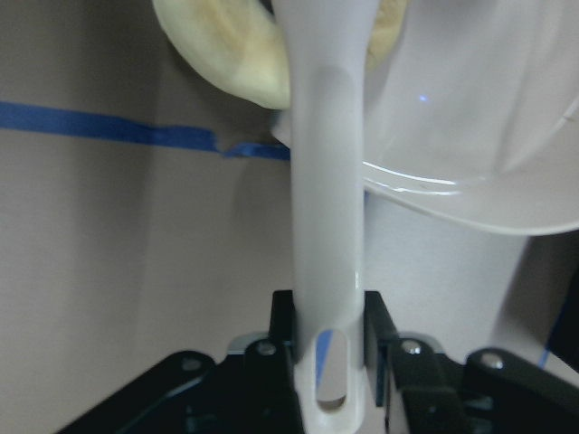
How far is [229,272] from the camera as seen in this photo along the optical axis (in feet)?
0.70

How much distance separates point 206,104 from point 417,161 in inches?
4.75

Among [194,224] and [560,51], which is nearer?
[194,224]

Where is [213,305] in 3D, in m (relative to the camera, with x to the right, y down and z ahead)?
(-0.042, 0.046, 0.216)

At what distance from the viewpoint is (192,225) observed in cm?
19.8

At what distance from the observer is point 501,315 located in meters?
0.32

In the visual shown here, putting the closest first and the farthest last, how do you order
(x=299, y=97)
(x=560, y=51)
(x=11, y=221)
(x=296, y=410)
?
(x=296, y=410), (x=299, y=97), (x=11, y=221), (x=560, y=51)

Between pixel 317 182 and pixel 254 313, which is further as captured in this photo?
pixel 254 313

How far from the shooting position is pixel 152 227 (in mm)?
191

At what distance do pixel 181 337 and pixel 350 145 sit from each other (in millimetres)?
141

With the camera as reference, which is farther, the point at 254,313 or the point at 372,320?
the point at 254,313

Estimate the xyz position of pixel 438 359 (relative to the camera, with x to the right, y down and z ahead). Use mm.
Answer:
(37, 38, 112)

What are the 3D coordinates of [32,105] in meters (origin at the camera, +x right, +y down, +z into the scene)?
(-0.099, -0.041, 0.157)

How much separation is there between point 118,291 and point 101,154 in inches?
2.51

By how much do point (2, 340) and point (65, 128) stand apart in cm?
9.6

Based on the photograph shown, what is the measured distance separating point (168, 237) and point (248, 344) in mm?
96

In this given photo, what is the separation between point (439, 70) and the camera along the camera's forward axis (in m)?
0.22

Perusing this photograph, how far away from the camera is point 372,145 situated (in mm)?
221

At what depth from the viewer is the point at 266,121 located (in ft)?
0.64

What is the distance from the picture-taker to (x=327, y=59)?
0.13 metres

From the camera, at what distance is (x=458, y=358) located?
315mm

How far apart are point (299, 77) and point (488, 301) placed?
247 mm

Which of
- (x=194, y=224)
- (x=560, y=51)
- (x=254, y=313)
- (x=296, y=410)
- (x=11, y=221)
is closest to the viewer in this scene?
(x=296, y=410)
